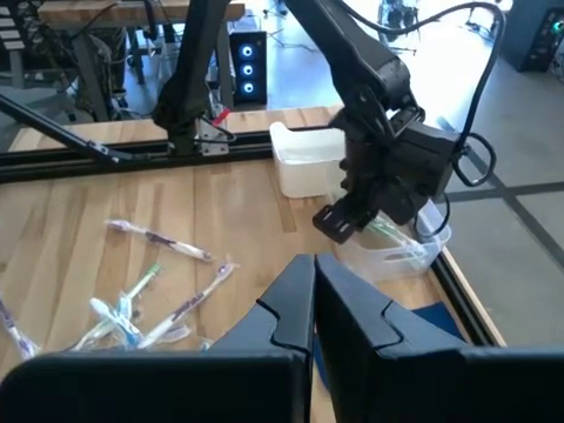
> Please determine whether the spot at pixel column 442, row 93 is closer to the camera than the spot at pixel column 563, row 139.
No
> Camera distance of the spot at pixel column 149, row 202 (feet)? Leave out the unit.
2.2
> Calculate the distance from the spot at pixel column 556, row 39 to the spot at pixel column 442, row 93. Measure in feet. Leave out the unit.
3.3
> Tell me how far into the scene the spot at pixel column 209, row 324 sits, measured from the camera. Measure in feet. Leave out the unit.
1.6
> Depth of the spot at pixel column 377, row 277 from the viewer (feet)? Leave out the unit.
1.8
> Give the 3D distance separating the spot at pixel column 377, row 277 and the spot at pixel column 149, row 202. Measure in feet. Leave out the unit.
1.3
